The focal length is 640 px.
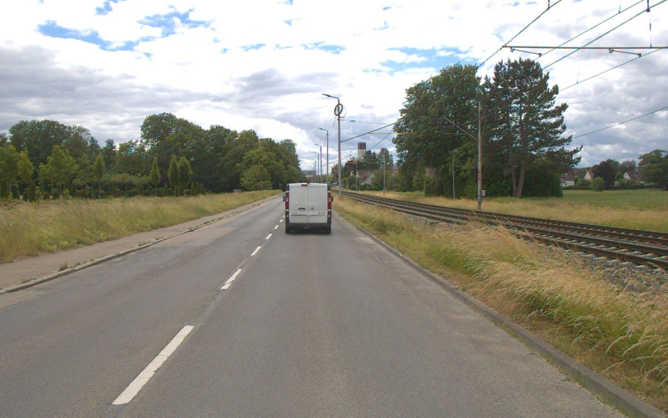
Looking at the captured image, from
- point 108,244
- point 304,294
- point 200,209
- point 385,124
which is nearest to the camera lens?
point 304,294

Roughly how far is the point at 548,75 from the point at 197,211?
47.0 metres

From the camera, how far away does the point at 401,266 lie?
47.5 feet

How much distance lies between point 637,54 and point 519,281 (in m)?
16.8

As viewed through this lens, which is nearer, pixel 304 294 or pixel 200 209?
pixel 304 294

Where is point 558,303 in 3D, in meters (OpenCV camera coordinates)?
(2.51, 1.01, 7.29)

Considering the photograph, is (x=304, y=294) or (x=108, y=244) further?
(x=108, y=244)

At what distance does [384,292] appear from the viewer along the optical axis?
10.7 metres

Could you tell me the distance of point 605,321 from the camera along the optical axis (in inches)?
240

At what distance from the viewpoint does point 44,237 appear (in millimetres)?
17546

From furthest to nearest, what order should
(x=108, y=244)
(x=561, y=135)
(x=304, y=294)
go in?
(x=561, y=135), (x=108, y=244), (x=304, y=294)

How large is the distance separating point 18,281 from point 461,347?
9.04m

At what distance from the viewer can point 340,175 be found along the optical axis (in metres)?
53.0

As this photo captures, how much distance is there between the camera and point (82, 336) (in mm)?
7341

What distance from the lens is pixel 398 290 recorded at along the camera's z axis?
1088 centimetres

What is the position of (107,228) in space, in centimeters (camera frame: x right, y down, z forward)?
(-798, 64, 2258)

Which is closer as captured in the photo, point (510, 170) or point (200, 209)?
point (200, 209)

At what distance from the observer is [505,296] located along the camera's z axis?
8.87m

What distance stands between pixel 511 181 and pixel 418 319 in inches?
2848

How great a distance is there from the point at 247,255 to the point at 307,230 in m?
7.88

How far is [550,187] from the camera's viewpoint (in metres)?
80.0

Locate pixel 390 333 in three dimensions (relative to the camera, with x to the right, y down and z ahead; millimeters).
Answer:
(649, 1377, 7520)

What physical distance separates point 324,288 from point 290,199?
13.8m
